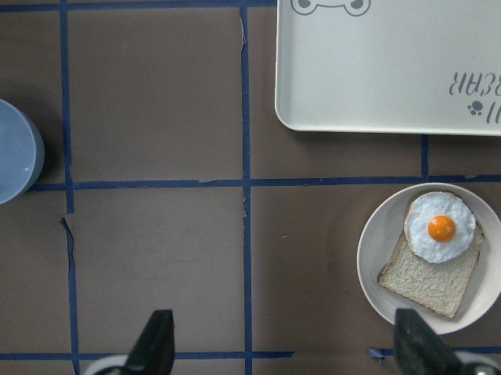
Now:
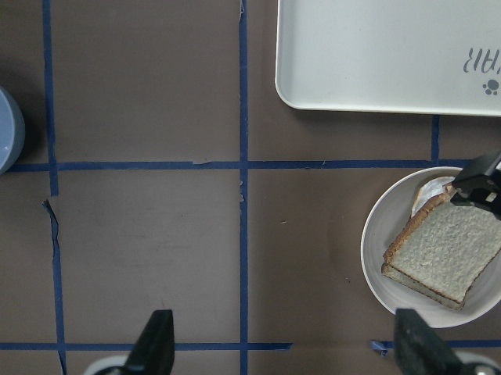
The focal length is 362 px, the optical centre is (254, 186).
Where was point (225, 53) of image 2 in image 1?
[229, 80]
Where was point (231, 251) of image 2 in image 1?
[235, 263]
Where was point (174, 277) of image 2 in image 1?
[182, 289]
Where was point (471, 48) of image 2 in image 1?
[456, 73]
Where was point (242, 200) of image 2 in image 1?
[245, 215]
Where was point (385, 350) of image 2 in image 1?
[383, 357]
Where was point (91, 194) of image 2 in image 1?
[104, 211]
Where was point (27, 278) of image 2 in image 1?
[43, 291]
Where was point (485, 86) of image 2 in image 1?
[470, 107]
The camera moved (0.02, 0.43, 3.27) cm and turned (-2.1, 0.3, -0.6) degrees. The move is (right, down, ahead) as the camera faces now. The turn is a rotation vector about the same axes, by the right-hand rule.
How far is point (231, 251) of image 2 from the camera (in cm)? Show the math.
In image 1: (235, 263)
Lens distortion: small
With the camera's turn undone = (235, 263) rotated by (2.1, -0.3, 0.6) degrees = (233, 249)
Disparity in x = 233 - 231 = 2 px, too small to triangulate
Depth ≈ 46.8 cm
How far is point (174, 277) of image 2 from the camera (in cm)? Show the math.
In image 1: (182, 289)
Lens distortion: small
With the camera's turn undone = (182, 289) rotated by (2.1, -0.3, 0.6) degrees = (180, 274)
Disparity in x = 180 - 174 = 6 px, too small to triangulate
Depth ≈ 47.1 cm
